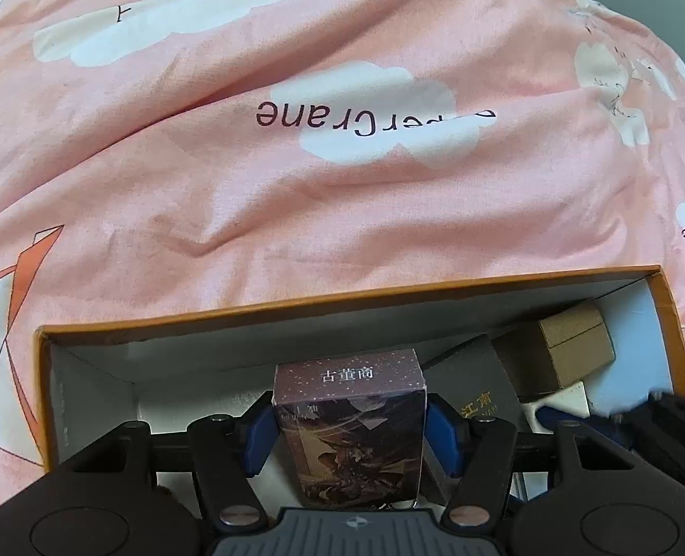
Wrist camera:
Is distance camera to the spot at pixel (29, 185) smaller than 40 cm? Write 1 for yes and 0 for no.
1
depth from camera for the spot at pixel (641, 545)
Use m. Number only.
0.038
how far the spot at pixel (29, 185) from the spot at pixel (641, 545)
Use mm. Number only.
297
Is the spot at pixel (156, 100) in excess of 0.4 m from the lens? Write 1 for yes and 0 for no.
0
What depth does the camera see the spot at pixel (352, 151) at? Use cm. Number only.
24.7
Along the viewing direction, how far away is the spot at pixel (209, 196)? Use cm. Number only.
23.1
